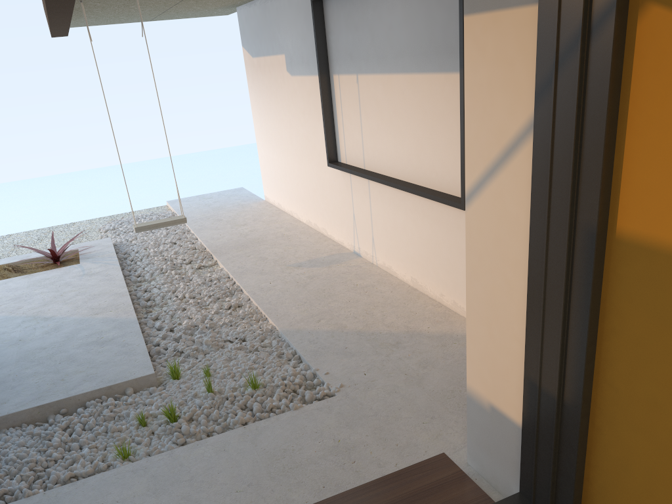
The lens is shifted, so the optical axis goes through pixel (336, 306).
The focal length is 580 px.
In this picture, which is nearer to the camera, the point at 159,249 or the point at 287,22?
the point at 287,22

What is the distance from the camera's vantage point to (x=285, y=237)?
5761mm

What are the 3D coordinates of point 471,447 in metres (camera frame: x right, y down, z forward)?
(0.56, 0.58, 2.39)

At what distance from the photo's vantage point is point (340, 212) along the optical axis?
5.19 m

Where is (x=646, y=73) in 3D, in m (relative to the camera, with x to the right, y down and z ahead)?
(0.68, -0.51, 1.27)

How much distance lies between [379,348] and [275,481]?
122cm

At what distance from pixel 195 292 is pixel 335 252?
1.29 m

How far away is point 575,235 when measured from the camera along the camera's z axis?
1.53 m

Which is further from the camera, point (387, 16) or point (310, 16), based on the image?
point (310, 16)

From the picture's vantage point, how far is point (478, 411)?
89.7 inches

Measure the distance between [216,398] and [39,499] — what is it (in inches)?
36.9

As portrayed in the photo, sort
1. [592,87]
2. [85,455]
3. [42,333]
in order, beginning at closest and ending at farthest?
1. [592,87]
2. [85,455]
3. [42,333]

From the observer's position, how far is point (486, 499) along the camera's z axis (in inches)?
83.3

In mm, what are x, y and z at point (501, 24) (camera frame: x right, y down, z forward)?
(466, -797, 1637)

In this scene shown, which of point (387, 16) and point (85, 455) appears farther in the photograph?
point (387, 16)

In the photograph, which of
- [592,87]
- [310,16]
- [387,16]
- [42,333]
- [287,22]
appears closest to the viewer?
[592,87]

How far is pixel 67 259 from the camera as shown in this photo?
5681mm

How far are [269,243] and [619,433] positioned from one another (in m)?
4.36

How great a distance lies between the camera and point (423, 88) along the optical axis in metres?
3.48

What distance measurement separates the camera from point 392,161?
4051 mm

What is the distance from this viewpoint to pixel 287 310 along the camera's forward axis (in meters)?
4.11

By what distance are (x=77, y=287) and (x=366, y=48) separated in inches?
117

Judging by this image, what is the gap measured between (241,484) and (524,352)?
1.32m
